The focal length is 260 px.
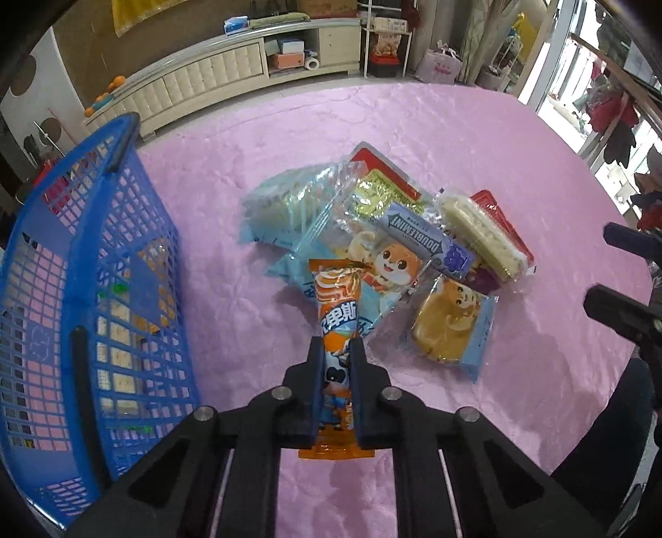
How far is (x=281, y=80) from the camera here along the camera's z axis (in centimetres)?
110.8

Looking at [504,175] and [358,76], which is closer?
[504,175]

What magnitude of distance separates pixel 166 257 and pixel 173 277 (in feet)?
0.058

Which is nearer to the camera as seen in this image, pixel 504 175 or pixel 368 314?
pixel 368 314

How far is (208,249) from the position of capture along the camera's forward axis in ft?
0.648

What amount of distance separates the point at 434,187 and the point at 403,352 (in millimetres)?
164

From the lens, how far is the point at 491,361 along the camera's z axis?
15.7 cm

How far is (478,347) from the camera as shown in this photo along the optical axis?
0.140 m

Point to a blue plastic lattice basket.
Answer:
(123, 248)

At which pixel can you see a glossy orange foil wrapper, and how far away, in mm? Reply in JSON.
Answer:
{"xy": [337, 314], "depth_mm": 115}

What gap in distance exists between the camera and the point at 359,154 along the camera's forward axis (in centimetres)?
21.8

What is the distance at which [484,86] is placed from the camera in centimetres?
129.6

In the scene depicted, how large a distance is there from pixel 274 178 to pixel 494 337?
20.8cm

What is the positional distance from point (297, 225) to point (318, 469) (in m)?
0.156

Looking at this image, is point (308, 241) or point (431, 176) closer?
point (308, 241)

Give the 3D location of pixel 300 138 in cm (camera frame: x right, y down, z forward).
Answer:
(-4.0, -16.2, 26.1)

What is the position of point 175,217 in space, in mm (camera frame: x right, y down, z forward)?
(-160, -61, 214)

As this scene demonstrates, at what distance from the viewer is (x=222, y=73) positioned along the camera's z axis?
0.916m

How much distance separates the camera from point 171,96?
2.878 feet
